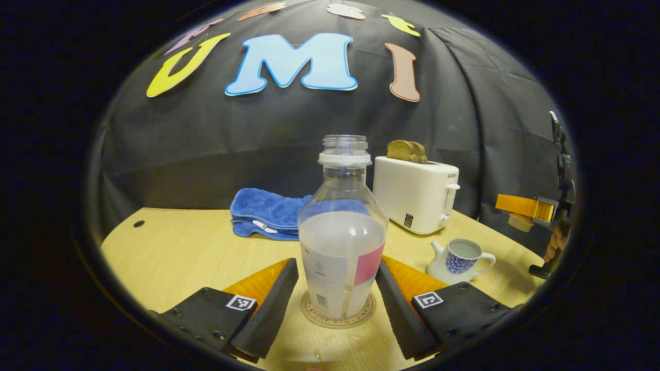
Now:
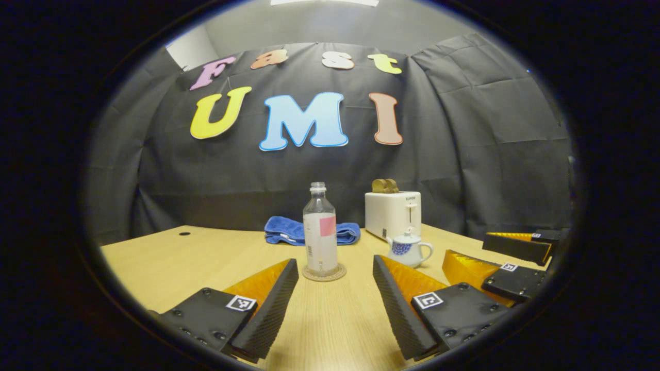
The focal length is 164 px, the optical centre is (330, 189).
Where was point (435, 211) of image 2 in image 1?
hidden
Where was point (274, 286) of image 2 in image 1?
on the gripper
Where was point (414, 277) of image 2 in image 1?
on the gripper
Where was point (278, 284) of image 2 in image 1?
on the gripper
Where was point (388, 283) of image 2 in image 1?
on the gripper
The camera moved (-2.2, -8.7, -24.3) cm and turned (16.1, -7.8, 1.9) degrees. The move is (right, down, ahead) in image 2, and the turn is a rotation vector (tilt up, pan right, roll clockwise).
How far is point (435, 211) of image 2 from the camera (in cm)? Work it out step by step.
Same point in image 1: hidden, so can't triangulate
Depth by eye ≈ 68.5 cm
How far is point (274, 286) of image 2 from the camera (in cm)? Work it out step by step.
Same point in image 1: it moves with the camera, so can't triangulate
Depth by eye ≈ 9.2 cm
